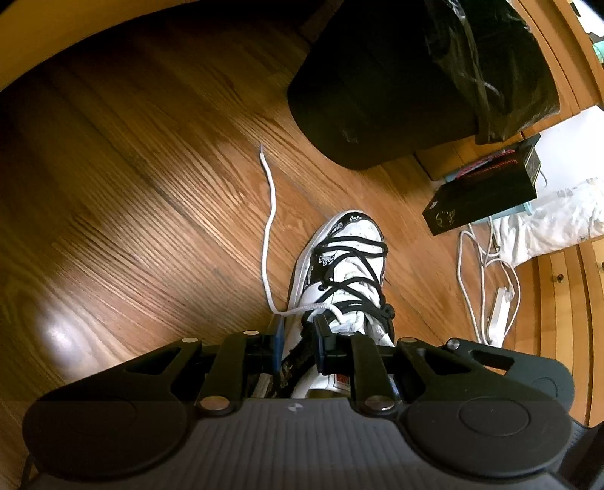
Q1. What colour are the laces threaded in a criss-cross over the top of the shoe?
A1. Black

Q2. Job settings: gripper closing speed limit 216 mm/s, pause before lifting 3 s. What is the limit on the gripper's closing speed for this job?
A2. The gripper's closing speed limit is 216 mm/s.

Q3. Distance of the surface at (60, 258) from the lens?
A3. 17.1cm

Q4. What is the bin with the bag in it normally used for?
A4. It is normally used for holding rubbish until it is thrown out.

Q5. Say the depth of the wooden plank floor at pixel (151, 211).
A5. 22.9cm

Q6. what is distance of the surface at (527, 149) to the camera
A6. 38.1cm

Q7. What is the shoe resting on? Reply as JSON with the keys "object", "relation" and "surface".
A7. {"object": "shoe", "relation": "on", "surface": "floor"}

Q8. Camera-wise, the surface at (384, 390) or the surface at (144, 277), which is closer?
A8. The surface at (384, 390)

